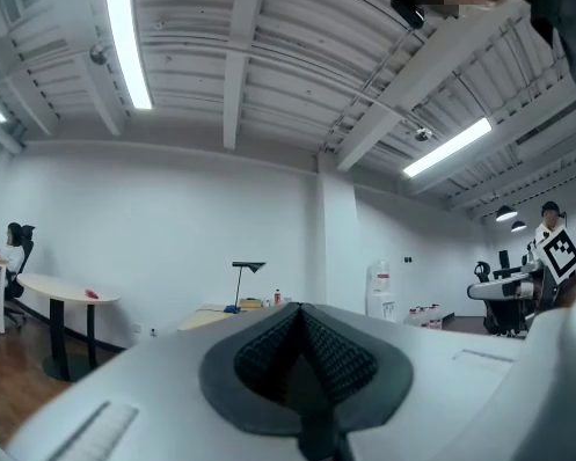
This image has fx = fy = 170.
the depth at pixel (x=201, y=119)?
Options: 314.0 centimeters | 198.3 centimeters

198.3 centimeters

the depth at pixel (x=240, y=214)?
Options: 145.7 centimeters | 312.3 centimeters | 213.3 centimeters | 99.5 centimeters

213.3 centimeters

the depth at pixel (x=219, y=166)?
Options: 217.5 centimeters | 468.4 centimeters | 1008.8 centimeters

217.5 centimeters

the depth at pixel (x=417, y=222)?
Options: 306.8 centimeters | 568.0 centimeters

306.8 centimeters

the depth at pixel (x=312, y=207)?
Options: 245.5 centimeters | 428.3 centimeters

245.5 centimeters

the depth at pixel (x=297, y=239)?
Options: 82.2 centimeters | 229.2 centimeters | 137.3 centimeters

229.2 centimeters

